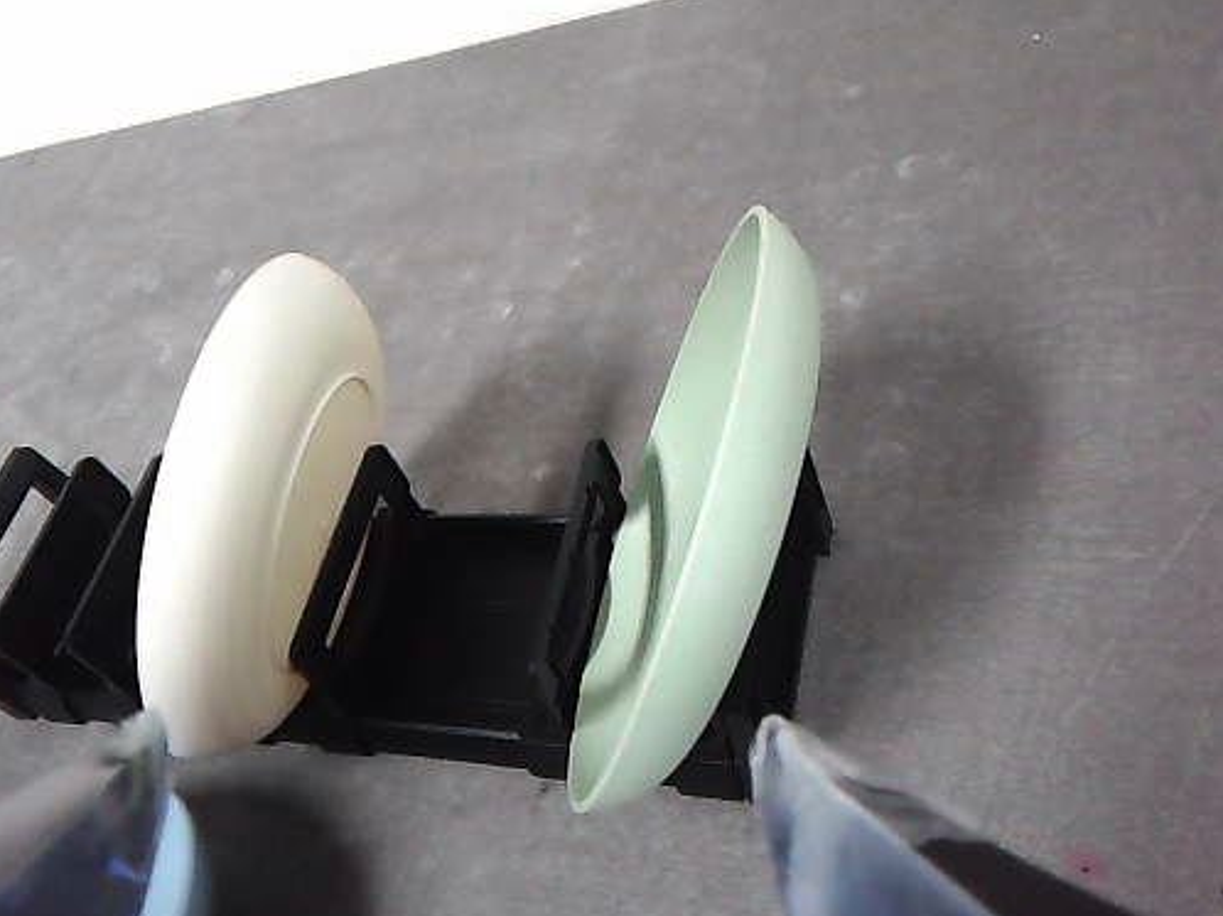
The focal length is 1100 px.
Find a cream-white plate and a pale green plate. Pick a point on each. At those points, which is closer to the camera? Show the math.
Cream-white plate: at (256, 529), depth ≈ 35.8 cm
Pale green plate: at (706, 516), depth ≈ 26.7 cm
Comparison: 26.7 < 35.8
Closer: pale green plate
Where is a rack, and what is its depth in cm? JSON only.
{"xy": [448, 600], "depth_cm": 49.7}
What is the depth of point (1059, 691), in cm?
37.4
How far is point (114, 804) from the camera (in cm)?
11.0
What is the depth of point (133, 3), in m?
0.821
